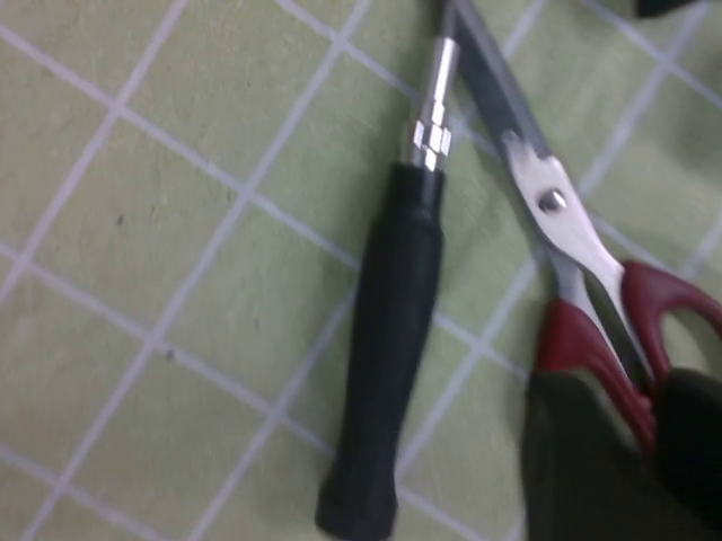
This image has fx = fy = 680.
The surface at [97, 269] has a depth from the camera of 19.2 cm.
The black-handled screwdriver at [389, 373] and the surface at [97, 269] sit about 8.7 cm from each other.
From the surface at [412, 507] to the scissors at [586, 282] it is 8.4 cm.
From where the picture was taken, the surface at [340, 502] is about 19.3 cm away.
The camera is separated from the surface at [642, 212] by 19.7 cm.
